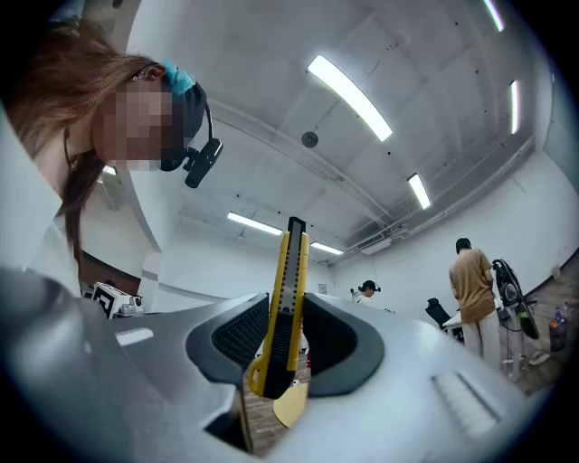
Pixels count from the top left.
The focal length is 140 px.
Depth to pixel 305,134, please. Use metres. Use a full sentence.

The z-distance from the camera to pixel 305,134 is 1.279 m.

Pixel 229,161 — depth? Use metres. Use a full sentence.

From where the picture was taken, pixel 229,161 is about 2.113 m away.

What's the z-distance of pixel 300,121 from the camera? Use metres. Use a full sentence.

Along the camera's viewing axis, pixel 300,121 is 1.679 m out.

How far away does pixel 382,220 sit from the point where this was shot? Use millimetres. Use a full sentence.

Relative to the camera, pixel 382,220 sits at a depth of 3078 mm.

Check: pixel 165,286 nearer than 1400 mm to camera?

Nope.

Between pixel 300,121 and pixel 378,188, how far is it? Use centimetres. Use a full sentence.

Pixel 378,188 and pixel 300,121 sit about 217.5 cm from each other.

